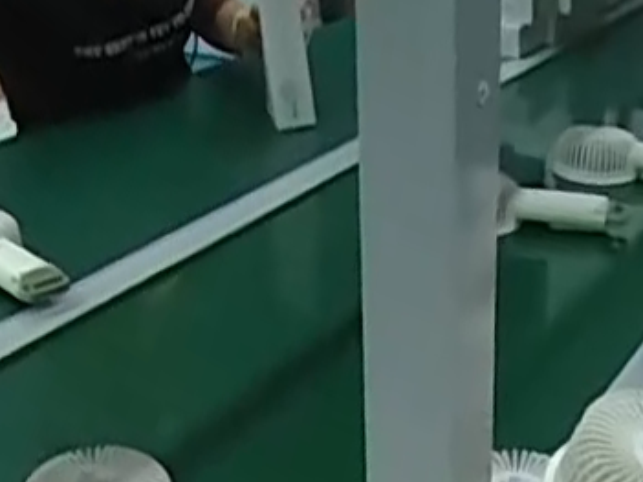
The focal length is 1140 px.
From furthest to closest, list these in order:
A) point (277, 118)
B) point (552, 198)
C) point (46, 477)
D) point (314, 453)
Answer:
point (277, 118) > point (314, 453) > point (552, 198) > point (46, 477)

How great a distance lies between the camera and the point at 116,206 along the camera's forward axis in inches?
61.55

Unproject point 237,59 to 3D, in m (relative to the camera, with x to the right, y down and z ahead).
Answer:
(-0.109, -0.235, 1.477)

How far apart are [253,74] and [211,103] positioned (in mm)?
66

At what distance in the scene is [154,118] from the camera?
1.462m

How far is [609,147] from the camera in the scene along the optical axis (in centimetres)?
104.8

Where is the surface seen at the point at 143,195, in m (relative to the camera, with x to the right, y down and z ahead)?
(-0.237, -0.061, 1.534)

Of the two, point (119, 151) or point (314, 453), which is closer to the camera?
point (314, 453)

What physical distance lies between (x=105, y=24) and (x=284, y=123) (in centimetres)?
26.5

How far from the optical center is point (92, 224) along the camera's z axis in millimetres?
1595

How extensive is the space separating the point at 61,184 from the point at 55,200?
0.029m

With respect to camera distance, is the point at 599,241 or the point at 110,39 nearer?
the point at 599,241

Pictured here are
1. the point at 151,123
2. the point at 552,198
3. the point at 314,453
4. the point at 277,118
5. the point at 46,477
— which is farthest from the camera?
the point at 151,123

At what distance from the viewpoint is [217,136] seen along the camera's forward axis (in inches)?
56.08

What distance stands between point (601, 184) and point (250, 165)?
0.468 m

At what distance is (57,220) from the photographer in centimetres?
160.5

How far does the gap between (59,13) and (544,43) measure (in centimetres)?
65.2

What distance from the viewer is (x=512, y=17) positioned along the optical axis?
150.4 centimetres

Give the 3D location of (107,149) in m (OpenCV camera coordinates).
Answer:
(-0.283, -0.121, 1.517)

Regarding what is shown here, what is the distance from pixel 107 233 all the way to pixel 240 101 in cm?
30.5

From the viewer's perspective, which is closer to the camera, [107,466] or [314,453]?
[107,466]

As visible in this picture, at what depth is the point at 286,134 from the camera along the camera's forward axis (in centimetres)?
130.0

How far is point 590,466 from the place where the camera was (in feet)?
1.711
